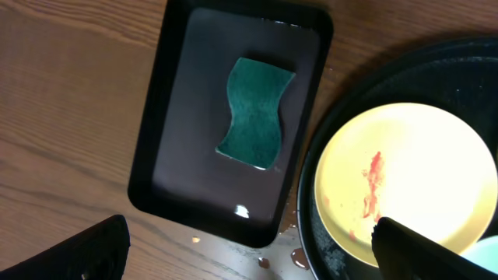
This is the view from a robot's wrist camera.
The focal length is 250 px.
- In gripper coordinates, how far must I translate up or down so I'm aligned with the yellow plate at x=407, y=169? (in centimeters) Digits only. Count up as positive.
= -8.5
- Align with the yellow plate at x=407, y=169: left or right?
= right
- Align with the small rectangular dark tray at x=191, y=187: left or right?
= left
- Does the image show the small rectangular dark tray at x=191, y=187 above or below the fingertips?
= above
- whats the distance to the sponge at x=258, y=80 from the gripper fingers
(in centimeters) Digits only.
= 21.3
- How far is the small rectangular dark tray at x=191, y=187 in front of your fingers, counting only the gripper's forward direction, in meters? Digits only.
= 0.202
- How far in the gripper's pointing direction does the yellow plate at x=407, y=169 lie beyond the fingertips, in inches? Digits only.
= 6.8
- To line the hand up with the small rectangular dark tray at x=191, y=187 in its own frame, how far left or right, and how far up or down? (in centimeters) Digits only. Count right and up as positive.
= (-7.9, -13.0)
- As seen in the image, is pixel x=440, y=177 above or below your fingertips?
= above
